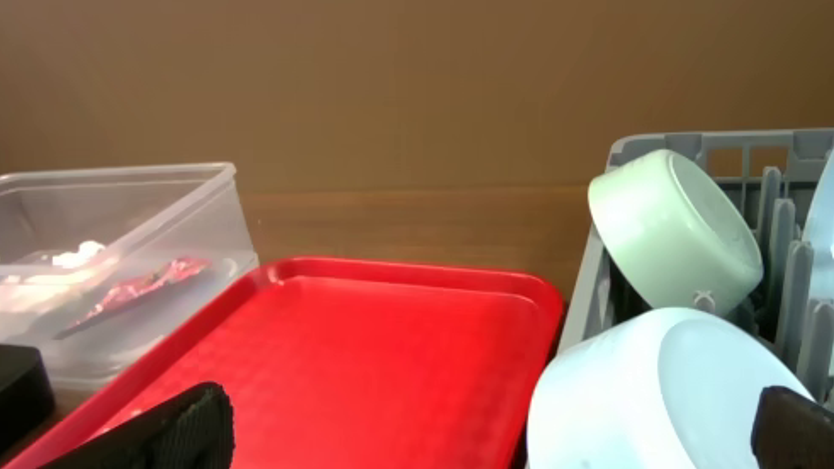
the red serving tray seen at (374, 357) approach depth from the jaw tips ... 0.25 m
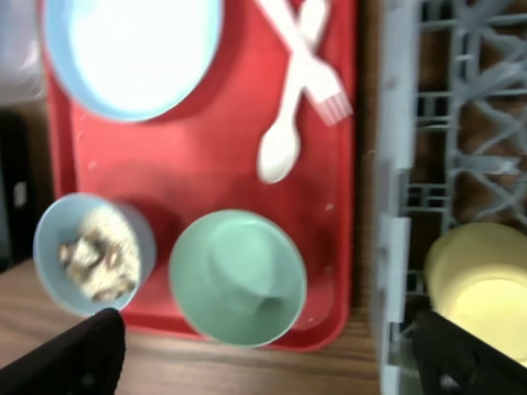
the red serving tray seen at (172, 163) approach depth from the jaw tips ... 0.26 m
